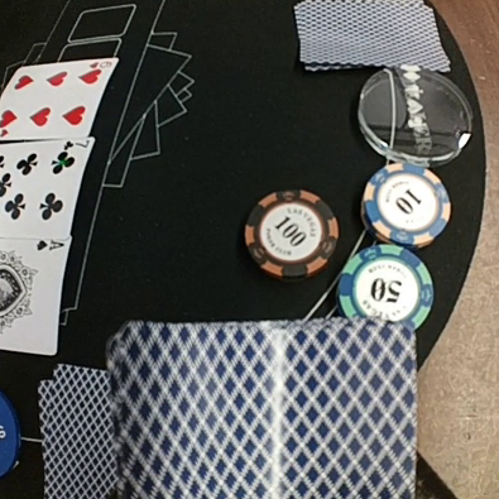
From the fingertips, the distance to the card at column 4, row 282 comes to 178 millimeters.
